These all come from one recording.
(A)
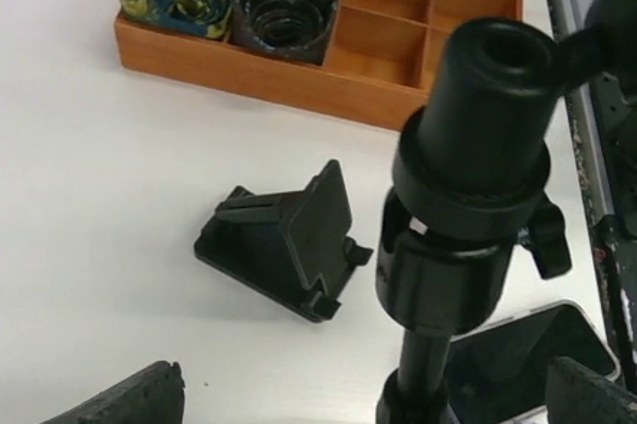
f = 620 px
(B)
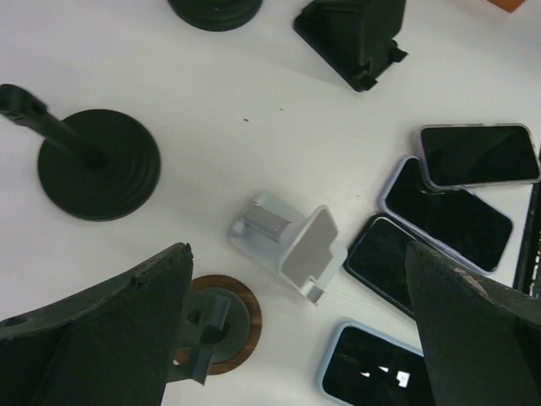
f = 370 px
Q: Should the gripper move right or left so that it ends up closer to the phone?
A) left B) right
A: B
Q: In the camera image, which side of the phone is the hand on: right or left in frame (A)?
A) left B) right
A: A
